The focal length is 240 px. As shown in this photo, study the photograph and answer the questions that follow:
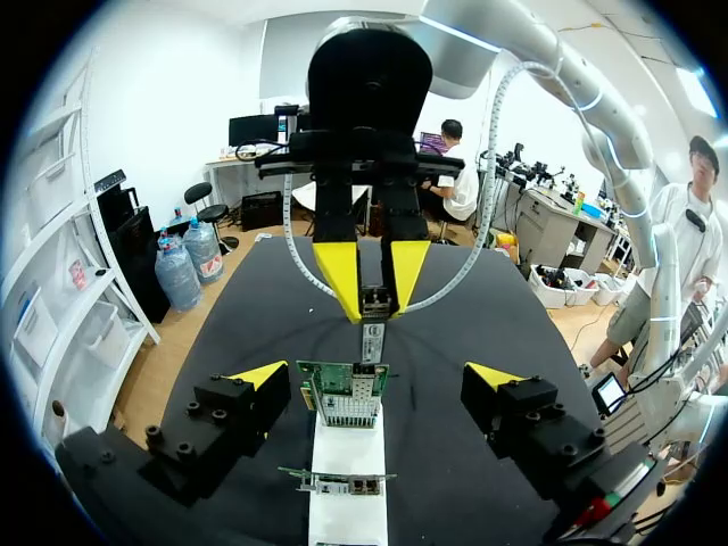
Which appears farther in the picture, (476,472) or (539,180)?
(539,180)

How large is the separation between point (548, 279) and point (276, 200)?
8.745 ft

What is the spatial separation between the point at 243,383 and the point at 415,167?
0.512ft

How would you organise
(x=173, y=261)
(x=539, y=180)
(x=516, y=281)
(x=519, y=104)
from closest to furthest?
(x=516, y=281) < (x=173, y=261) < (x=539, y=180) < (x=519, y=104)

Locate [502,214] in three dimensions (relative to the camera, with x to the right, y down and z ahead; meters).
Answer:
(1.250, -0.627, 2.063)

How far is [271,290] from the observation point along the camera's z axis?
1.385 feet

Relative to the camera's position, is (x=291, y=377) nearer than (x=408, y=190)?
No

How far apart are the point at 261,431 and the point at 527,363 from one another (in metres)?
0.407

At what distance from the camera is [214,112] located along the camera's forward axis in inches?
66.59

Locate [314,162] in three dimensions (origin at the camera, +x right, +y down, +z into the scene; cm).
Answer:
(-3.9, -7.5, 13.8)

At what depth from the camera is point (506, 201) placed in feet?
6.486

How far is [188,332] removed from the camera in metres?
1.116

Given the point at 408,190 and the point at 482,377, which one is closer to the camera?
the point at 482,377

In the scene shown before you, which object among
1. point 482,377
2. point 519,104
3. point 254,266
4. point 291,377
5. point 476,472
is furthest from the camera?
point 519,104

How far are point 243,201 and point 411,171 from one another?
2.635 m

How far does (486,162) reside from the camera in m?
2.093

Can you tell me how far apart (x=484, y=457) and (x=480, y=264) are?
1.481 feet

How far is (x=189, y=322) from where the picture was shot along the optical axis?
117.8 centimetres

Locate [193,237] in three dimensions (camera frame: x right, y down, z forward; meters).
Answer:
(-1.242, -0.281, 1.281)

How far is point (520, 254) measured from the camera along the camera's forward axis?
1.787 m

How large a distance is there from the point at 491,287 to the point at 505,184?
2.043 m

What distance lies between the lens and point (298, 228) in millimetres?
2231

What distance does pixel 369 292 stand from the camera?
13.6 cm
